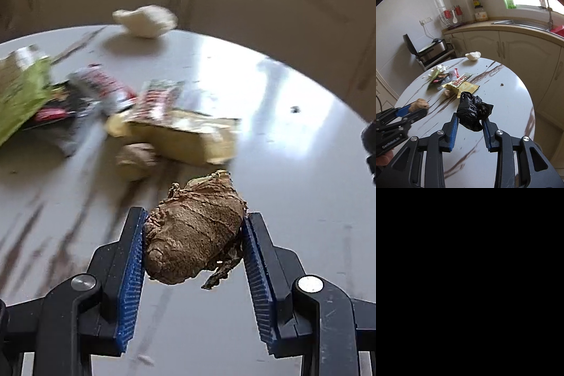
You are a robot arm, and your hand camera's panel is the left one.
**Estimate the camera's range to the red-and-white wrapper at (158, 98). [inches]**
Depth: 12.2 inches.

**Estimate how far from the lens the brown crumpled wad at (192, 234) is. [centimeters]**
I'd say 10.9 centimeters.

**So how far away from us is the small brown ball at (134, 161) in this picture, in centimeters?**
The depth is 25.2 centimeters.

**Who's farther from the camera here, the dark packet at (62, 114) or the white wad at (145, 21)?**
The white wad is more distant.

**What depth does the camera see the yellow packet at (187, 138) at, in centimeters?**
Around 25.8 centimeters.

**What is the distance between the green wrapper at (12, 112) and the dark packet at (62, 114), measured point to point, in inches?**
Around 1.9 inches.

